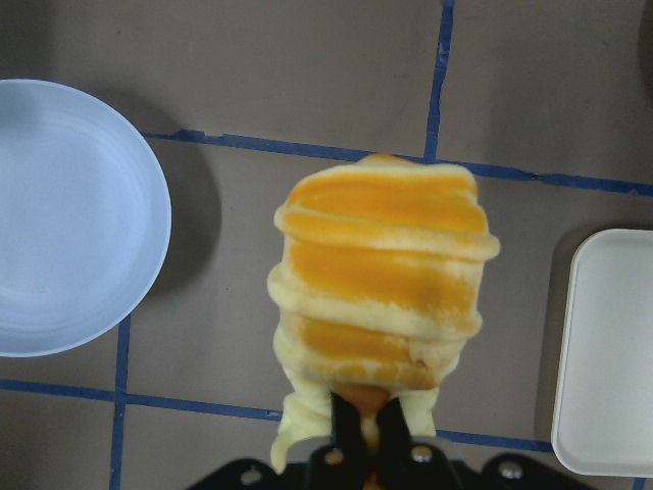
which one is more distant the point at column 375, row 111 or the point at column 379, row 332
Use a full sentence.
Of the pair the point at column 375, row 111 and the point at column 379, row 332, the one farther out is the point at column 375, row 111.

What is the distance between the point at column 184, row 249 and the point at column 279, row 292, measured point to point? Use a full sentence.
From the point at column 184, row 249 to the point at column 279, row 292 it is 30.1 centimetres.

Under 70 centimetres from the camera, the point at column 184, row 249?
yep

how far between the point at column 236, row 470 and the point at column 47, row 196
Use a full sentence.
A straight line from the point at column 236, row 470 to the point at column 47, row 196 would be 38.1 centimetres long.

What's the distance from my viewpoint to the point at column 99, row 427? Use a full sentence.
The z-distance from the camera to the point at column 99, row 427 is 43.4 centimetres.

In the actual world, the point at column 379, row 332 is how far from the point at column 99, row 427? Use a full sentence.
Going straight from the point at column 379, row 332 to the point at column 99, row 427 covers 40.7 centimetres.

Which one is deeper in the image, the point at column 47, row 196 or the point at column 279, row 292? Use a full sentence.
Between the point at column 279, row 292 and the point at column 47, row 196, the more distant from the lens is the point at column 47, row 196.

